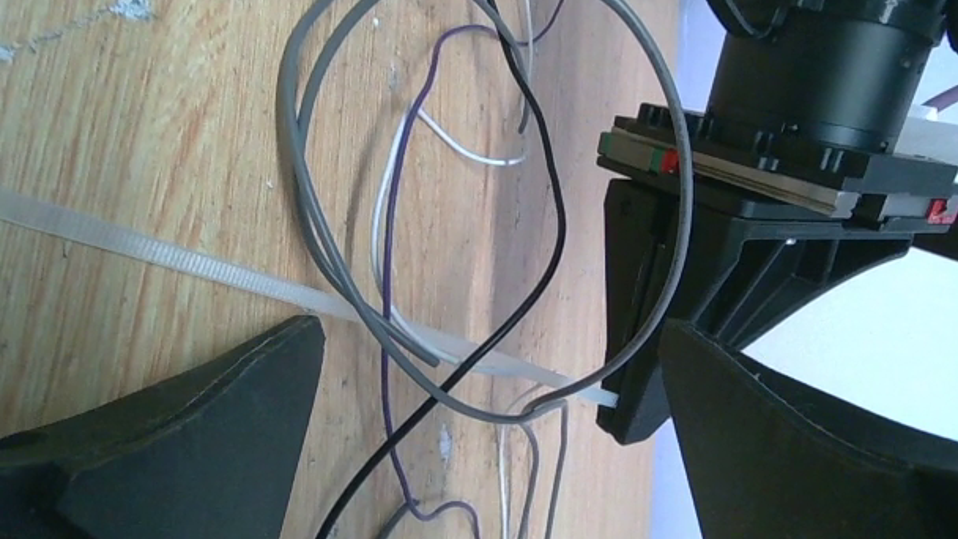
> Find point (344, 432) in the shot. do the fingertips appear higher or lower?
higher
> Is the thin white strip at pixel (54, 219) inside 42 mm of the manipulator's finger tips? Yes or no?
no
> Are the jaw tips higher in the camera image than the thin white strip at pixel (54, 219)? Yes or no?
no
